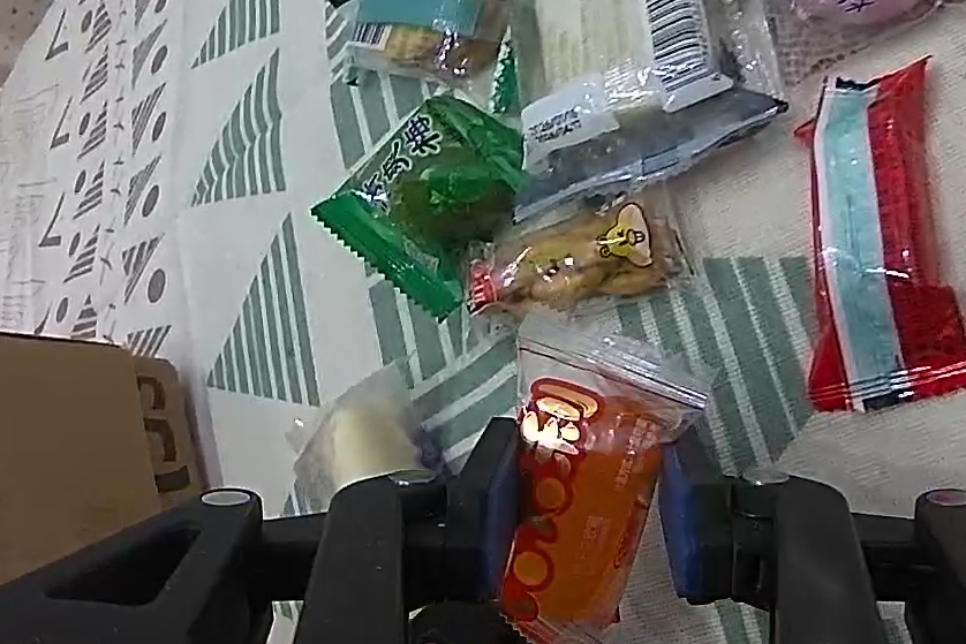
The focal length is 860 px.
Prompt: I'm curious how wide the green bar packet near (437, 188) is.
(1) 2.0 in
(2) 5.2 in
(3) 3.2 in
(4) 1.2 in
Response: 1

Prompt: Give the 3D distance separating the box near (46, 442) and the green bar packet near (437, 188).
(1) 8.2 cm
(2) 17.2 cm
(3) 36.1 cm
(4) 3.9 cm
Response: 2

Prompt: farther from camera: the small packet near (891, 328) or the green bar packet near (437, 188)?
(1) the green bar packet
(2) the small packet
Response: 1

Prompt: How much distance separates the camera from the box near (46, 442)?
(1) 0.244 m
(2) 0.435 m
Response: 1

